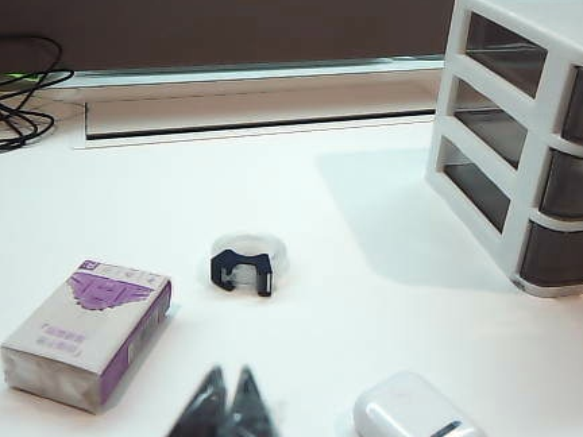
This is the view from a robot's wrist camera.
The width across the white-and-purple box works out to eight centimetres.
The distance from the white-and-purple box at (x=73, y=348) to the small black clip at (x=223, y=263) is ten centimetres.
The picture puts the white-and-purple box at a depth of twenty-nine centimetres.
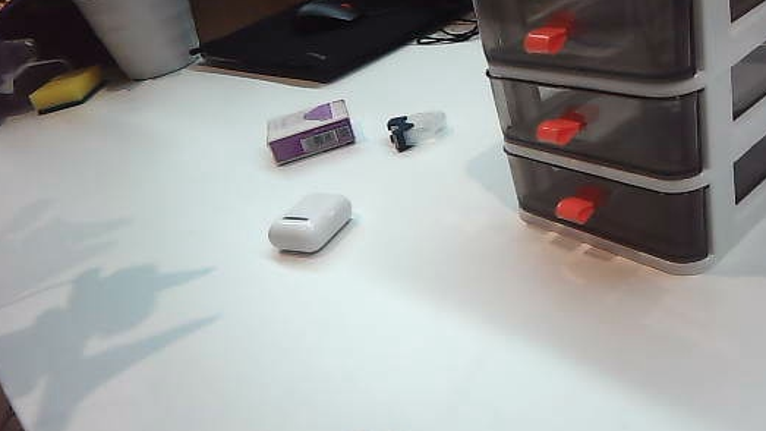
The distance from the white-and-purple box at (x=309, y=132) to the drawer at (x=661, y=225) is thirty-four centimetres.
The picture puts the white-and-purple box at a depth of fifty-eight centimetres.
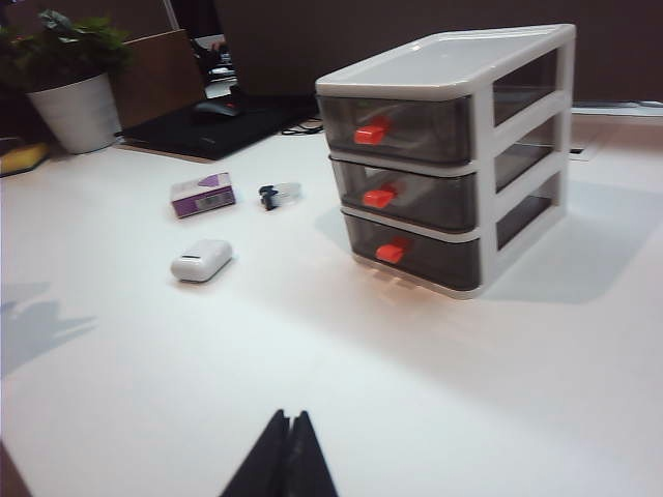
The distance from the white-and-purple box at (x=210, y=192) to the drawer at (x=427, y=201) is thirty-three centimetres.
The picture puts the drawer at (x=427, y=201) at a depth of thirty-three centimetres.
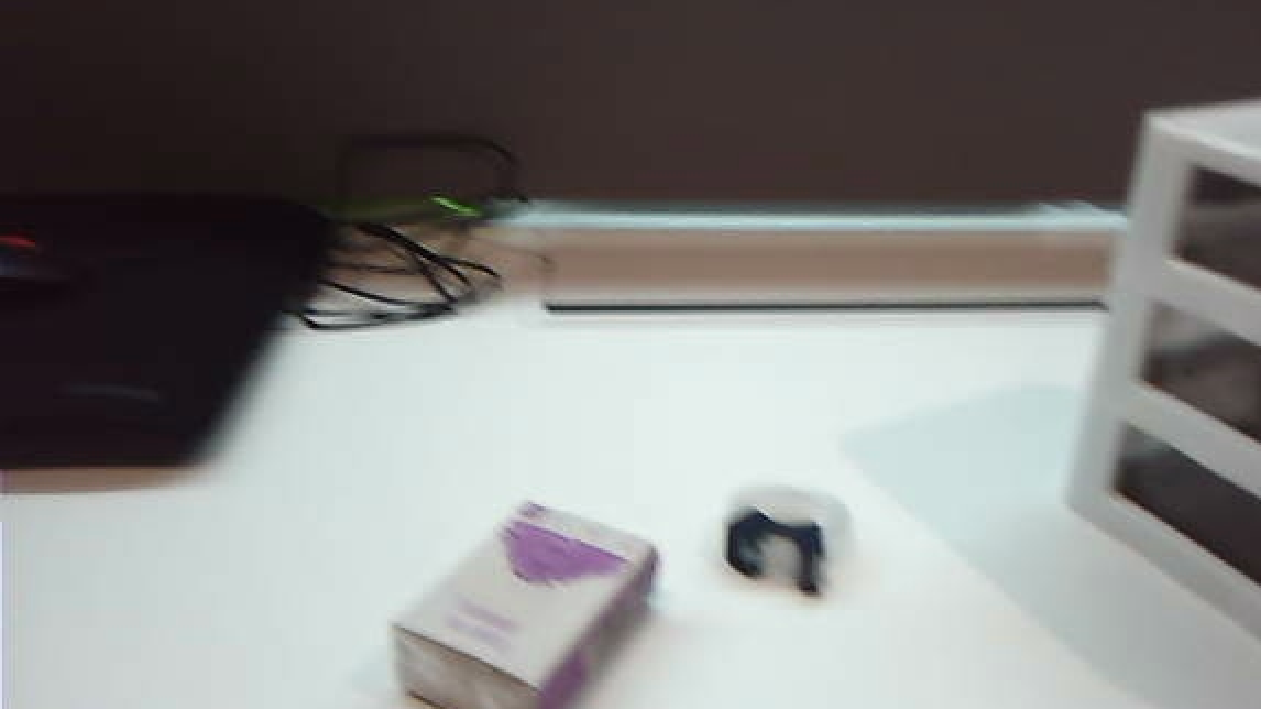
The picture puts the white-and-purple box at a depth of twenty-nine centimetres.
